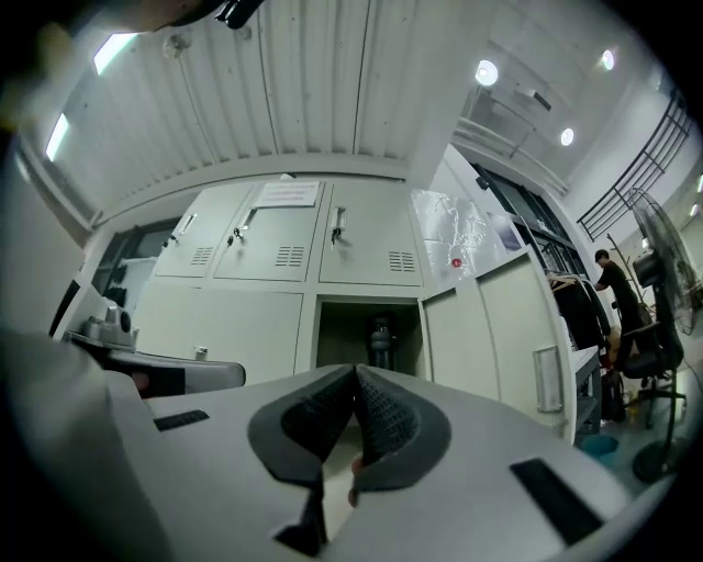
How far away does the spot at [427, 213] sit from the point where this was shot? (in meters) 0.662 meters
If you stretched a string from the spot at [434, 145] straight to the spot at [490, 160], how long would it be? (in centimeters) 363.6 centimeters
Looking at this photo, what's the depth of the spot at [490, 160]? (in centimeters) 278.9 centimeters
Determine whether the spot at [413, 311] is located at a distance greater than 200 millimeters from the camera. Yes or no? yes
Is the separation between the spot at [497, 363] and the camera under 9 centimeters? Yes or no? no
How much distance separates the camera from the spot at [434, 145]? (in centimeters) 104.6 centimeters
